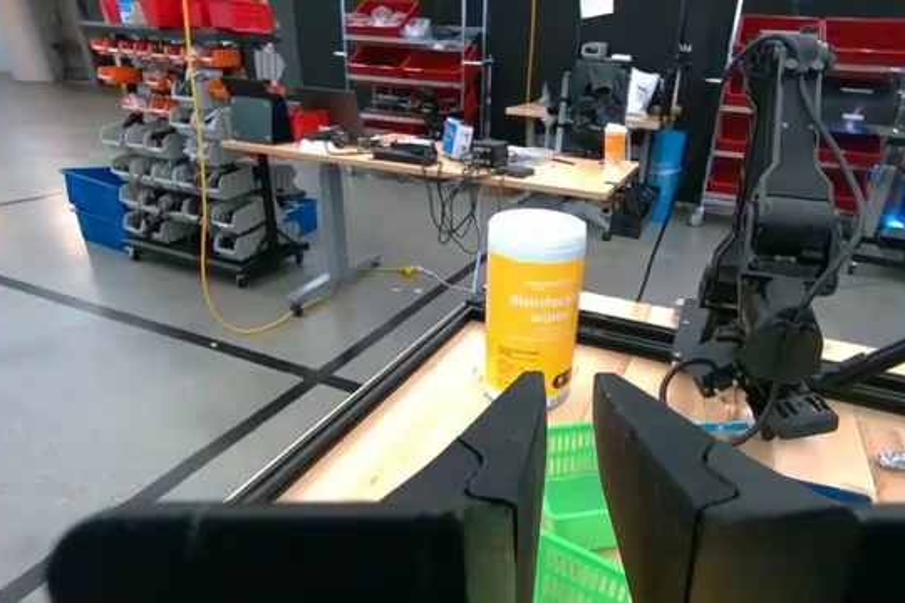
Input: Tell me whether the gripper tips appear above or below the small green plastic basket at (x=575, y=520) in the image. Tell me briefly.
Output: In the image, the gripper tips are above the small green plastic basket at (x=575, y=520).
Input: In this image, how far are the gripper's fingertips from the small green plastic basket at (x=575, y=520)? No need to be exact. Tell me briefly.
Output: About 36 cm from the small green plastic basket at (x=575, y=520).
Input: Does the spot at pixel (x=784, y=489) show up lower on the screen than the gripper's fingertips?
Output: Yes.
